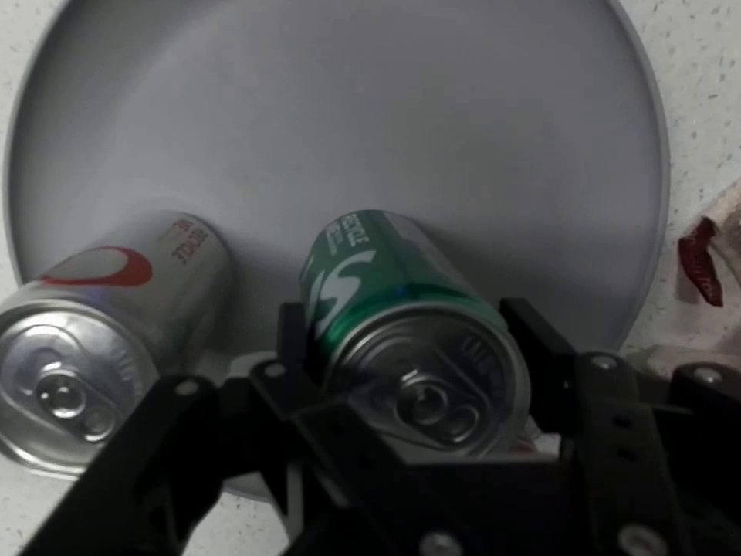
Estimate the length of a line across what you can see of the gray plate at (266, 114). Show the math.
Actual size ≈ 26.4 cm
Edge pixels: (7, 176), (667, 176)
Apparent size = 667 − 7 = 660 px
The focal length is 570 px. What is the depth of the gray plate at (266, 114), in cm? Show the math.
Distance = focal length × actual size / apparent size = 570 × 26.4 / 660 = 22.8 cm
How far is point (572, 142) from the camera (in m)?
0.23
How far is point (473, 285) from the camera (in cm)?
25.0
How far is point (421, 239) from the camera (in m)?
0.18
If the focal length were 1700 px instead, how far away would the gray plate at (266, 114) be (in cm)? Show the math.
Distance = focal length × actual size / apparent size = 1700 × 26.4 / 660 = 68.0 cm
